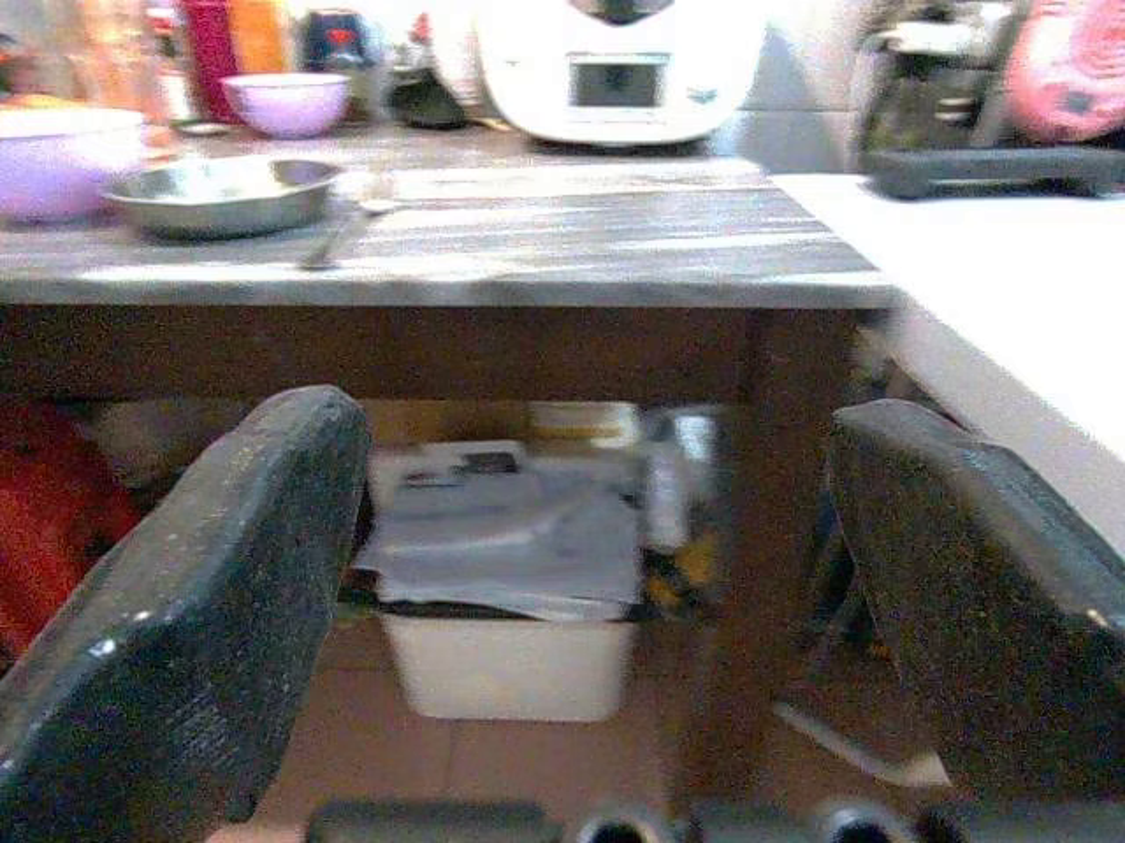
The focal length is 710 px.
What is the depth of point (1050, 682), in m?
0.062
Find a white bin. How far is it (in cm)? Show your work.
Location: (507, 655)
Edge pixels: (396, 665), (626, 674)
Span in pixels = sqrt((626 - 396)^2 + (674 - 665)^2) = 230 px
Physical span: about 29.6 cm
Distance = focal length * physical span / span in pixels = 710 * 29.6 / 230 = 91.4 cm
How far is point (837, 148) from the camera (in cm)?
102.3
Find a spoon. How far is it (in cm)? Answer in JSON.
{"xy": [333, 234], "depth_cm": 46.8}
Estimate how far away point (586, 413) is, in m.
1.017
